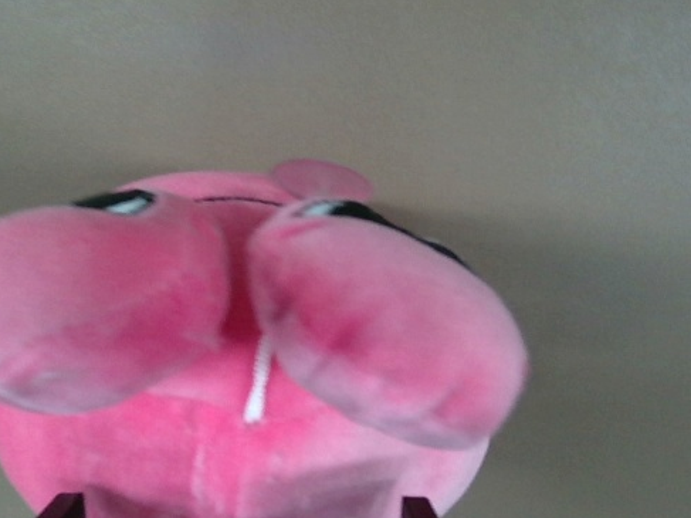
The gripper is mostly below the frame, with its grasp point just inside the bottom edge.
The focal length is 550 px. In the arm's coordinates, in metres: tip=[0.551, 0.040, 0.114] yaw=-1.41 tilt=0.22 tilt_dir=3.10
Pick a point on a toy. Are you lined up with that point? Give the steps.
Toy: pixel (227, 355)
Where the gripper would land: (249, 511)
Gap right in the picture ≈ -0.005 m
Gap up in the picture ≈ 0.053 m
Picture right, in the arm's axes = (cos(yaw), sin(yaw)) = (cos(-1.41), sin(-1.41)) = (0.160, -0.987)
Picture up, in the arm's axes = (-sin(yaw), cos(yaw)) = (0.987, 0.160)
Move = gap right × picture right + gap up × picture up = -0.005 × (0.160, -0.987) + 0.053 × (0.987, 0.160) = (0.052, 0.013) m
Goal = tip + move = (0.551, 0.040) + (0.052, 0.013) = (0.603, 0.053) m
Distance to move = √(0.052² + 0.013²) = 0.054 m
Lined up (within 0.02 m)? 0.054 ≥ 0.02, so no
